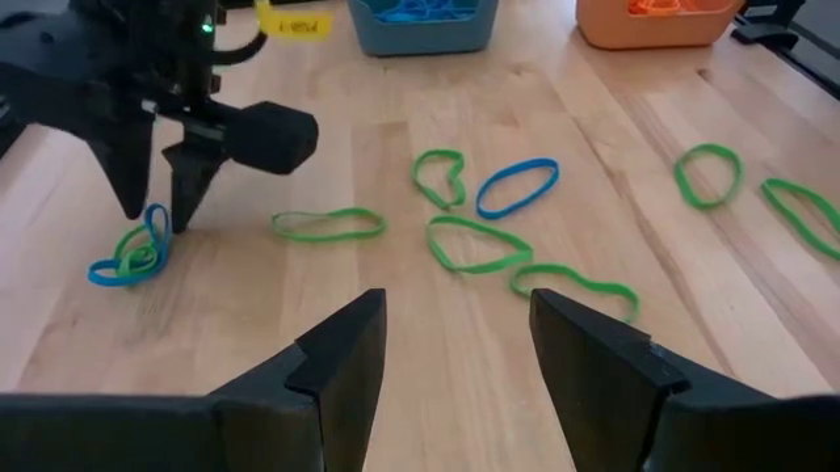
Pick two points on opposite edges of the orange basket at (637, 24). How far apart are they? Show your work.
Real size ≈ 13.9 cm
Opposite edges: (578, 24), (727, 24)
Size in pixels = 727 − 578 = 149 px
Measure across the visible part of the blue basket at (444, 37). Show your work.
Real size ≈ 13.4 cm
Opposite edges: (356, 28), (491, 28)
Size in pixels = 491 − 356 = 135 px
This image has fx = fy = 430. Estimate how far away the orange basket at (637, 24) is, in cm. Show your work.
Depth = focal length × real size / size in pixels = 430 × 13.9 / 149 = 40.1 cm
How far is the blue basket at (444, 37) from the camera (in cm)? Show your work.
Depth = focal length × real size / size in pixels = 430 × 13.4 / 135 = 42.7 cm
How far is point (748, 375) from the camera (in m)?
0.216
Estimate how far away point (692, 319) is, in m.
0.237
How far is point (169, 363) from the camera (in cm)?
23.3
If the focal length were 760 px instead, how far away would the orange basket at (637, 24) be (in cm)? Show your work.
Depth = focal length × real size / size in pixels = 760 × 13.9 / 149 = 70.9 cm
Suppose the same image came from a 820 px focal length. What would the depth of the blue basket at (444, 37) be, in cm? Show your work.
Depth = focal length × real size / size in pixels = 820 × 13.4 / 135 = 81.4 cm
